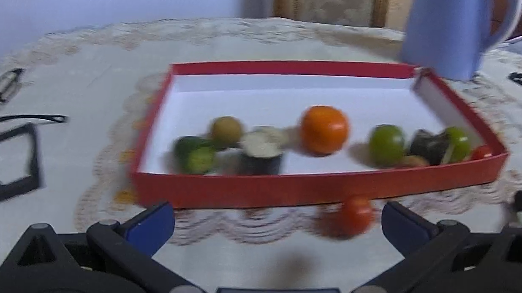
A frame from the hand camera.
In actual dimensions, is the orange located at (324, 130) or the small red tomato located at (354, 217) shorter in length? small red tomato
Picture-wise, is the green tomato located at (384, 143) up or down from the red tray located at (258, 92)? down
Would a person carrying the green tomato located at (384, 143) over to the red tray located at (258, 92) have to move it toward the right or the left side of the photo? left
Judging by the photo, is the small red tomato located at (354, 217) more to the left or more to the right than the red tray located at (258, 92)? right
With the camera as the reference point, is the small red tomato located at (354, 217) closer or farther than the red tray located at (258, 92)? closer
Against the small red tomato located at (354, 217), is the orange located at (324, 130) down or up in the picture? up
